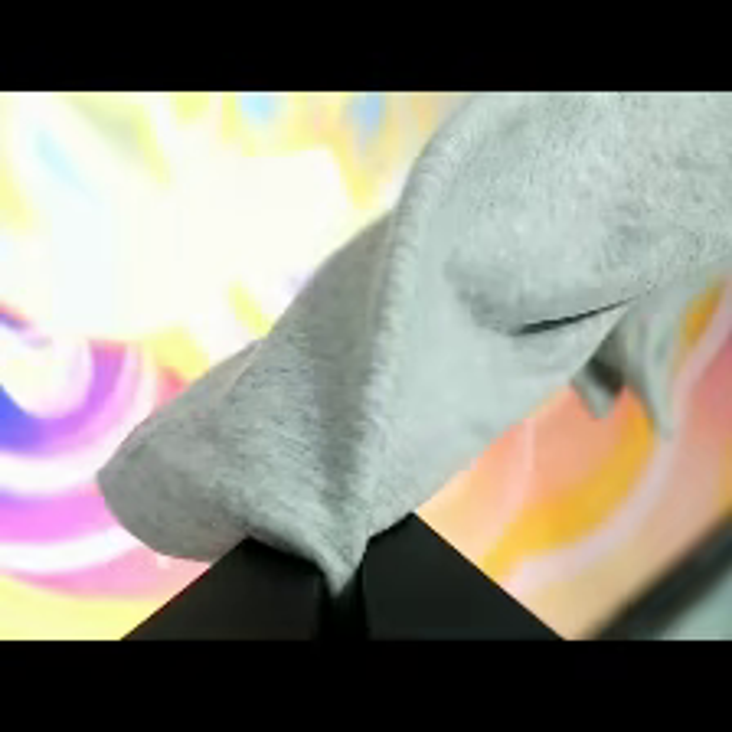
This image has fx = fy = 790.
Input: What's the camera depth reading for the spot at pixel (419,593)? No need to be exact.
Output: 4 inches
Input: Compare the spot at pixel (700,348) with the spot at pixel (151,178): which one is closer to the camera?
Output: the spot at pixel (151,178)
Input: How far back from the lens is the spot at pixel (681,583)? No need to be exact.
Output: 24 inches
